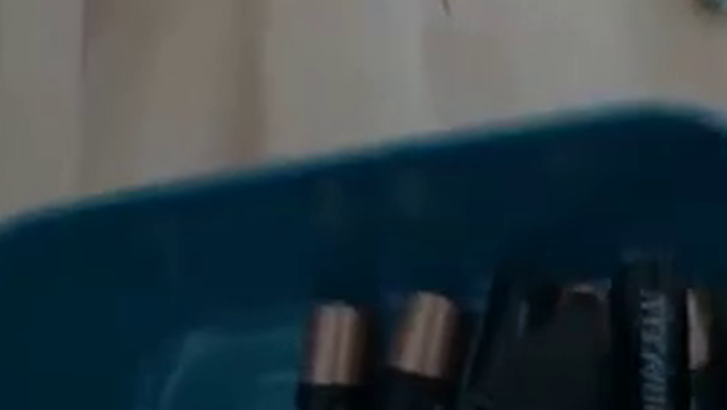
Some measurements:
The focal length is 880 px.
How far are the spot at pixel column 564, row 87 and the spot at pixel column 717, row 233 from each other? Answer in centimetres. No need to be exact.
It comes to 7 cm.
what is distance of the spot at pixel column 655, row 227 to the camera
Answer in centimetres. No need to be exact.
Maybe 16 cm.
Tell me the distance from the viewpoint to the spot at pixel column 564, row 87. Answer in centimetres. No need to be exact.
20 cm from the camera.
